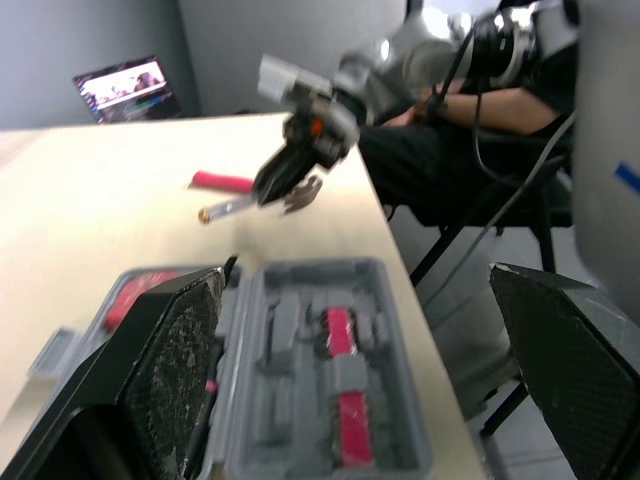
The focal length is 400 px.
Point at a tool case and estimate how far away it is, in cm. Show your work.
Position in the image: (281, 412)
Endpoints: (218, 368), (408, 368)
Span in pixels = 408 - 218 = 190 px
Actual span: about 12.8 cm
Distance from the camera = focal length * actual span / span in pixels = 400 * 12.8 / 190 = 26.9 cm
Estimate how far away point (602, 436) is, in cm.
6.4
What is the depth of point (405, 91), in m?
0.37
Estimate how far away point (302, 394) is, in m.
0.26
